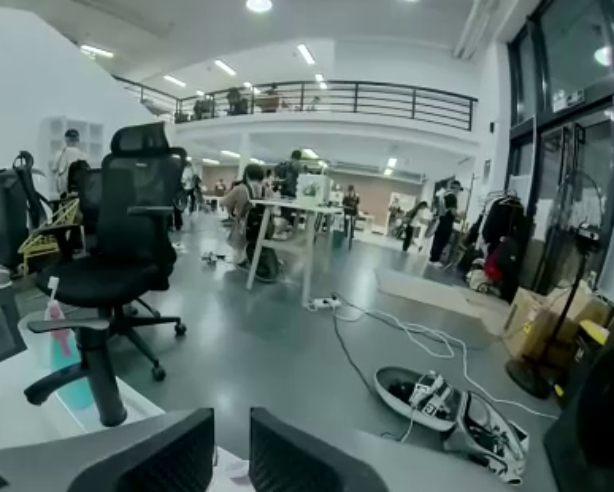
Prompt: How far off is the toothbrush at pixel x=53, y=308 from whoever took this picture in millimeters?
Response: 180 mm

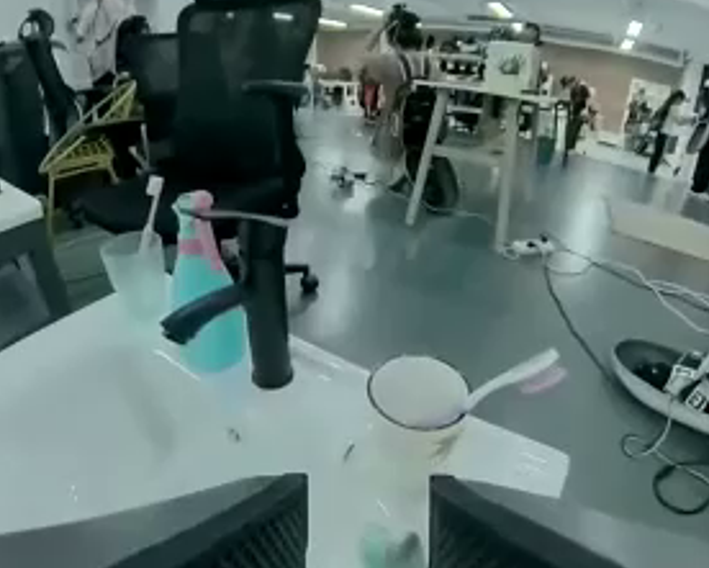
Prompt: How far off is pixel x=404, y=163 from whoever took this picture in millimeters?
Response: 2342 mm

